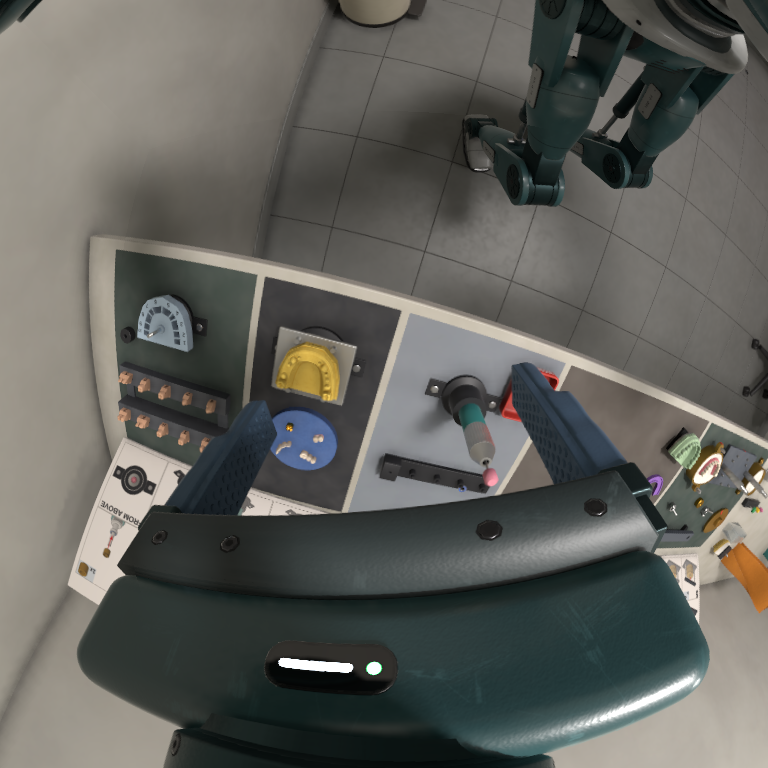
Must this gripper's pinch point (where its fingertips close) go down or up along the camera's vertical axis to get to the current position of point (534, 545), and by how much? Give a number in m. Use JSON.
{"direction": "down", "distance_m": 0.019}

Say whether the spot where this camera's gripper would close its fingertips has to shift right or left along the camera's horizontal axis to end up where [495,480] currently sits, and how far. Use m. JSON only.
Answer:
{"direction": "right", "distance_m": 0.099}

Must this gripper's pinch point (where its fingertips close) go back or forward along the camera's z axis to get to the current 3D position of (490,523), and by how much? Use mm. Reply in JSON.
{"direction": "back", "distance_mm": 97}

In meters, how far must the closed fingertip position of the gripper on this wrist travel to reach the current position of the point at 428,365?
0.28

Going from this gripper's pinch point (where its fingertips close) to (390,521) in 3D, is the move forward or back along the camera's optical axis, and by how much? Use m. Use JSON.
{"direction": "back", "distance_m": 0.091}

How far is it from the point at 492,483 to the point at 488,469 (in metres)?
0.01

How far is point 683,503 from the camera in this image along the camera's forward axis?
546 millimetres

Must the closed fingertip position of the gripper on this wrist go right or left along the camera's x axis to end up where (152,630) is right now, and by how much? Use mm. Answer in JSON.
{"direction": "left", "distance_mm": 42}

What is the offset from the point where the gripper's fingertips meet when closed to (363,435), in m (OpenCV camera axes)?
(-0.030, 0.064, 0.328)

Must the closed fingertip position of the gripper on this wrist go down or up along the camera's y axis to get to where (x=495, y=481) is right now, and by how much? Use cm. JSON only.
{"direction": "down", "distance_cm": 8.0}

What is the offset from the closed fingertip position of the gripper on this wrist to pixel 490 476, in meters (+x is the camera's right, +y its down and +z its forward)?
(0.094, 0.075, 0.143)

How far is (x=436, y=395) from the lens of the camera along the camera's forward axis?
0.45 meters

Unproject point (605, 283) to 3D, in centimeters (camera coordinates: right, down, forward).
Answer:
(86.4, -39.2, 112.6)

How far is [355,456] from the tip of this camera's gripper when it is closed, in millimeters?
362

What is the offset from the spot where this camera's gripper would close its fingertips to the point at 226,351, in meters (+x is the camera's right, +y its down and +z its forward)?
(-0.213, -0.052, 0.280)

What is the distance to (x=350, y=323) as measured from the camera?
41.0cm

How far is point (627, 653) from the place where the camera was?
0.090 feet

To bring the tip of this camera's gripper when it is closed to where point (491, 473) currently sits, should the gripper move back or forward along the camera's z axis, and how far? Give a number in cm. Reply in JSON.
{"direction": "forward", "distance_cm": 14.5}
